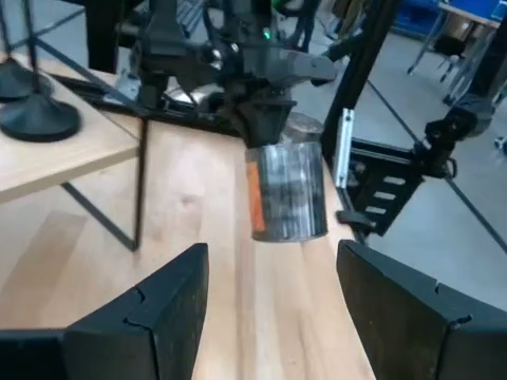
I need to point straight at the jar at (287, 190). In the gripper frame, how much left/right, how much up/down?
Right by 3.3 cm, down by 4.8 cm
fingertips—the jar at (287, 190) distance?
Around 20.4 cm
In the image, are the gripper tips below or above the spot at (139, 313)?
Above
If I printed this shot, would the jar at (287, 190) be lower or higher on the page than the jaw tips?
Higher
